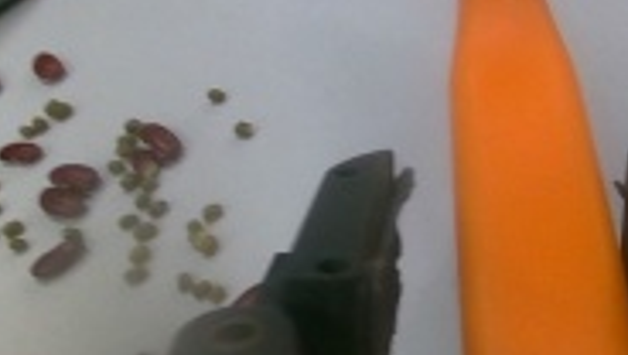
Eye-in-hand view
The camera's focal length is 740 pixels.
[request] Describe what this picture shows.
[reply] Red and small green beans are scattered on a pale surface, with a dark gripper-like part at the bottom and a long orange object on the right.
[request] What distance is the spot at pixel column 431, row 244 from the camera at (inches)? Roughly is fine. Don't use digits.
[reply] seven inches
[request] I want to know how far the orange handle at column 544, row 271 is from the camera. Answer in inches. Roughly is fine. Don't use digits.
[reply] three inches
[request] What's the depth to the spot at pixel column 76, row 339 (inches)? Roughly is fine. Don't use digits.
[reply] eight inches
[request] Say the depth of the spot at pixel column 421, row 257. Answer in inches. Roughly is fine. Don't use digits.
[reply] seven inches
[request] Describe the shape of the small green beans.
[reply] Small and roundish.
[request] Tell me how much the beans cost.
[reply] I can't tell what the beans cost from the photo.
